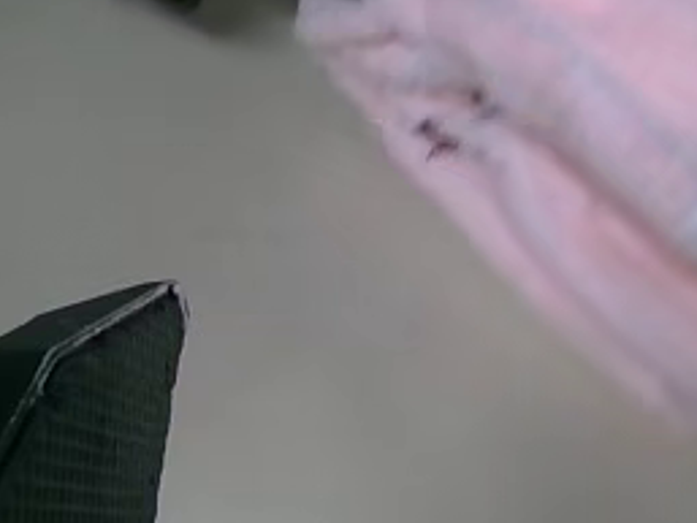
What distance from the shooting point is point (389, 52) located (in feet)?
0.86

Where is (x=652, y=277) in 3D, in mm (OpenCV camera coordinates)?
(71, 4, 244)

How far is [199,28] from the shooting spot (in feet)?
1.02

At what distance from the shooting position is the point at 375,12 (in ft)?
0.84

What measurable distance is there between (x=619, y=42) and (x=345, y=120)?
2.97 inches

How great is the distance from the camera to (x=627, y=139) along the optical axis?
237 millimetres

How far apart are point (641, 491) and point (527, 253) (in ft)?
0.21

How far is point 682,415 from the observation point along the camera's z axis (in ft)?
0.77

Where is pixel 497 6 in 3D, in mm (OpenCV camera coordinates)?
(35, -60, 248)

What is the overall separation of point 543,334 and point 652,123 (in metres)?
0.06

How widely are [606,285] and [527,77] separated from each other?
0.169 ft

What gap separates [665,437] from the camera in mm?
231

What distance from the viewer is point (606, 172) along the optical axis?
0.24m

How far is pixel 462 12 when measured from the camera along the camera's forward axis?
0.811ft

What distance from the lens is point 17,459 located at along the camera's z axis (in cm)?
6.9

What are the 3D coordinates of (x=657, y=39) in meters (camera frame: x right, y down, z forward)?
(0.076, -0.055, 0.257)
